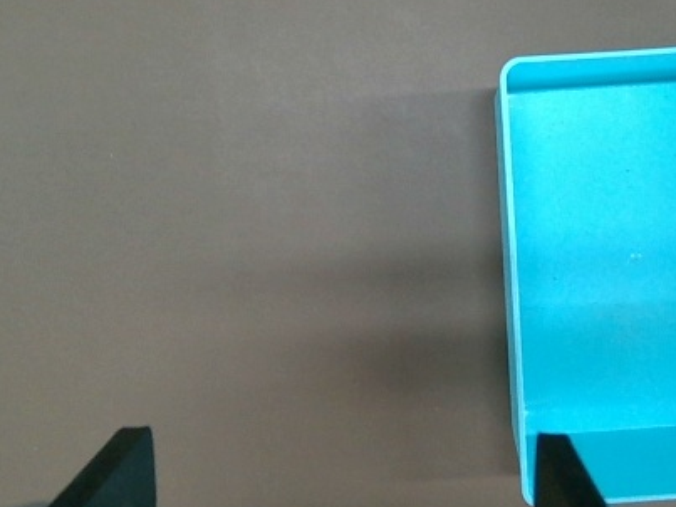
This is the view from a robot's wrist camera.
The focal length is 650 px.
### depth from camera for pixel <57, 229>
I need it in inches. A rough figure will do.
23

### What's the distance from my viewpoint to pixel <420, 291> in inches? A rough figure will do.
22

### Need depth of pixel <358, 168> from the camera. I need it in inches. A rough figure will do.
21

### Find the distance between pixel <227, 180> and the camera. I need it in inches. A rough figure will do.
22

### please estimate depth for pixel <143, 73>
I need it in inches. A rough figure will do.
22

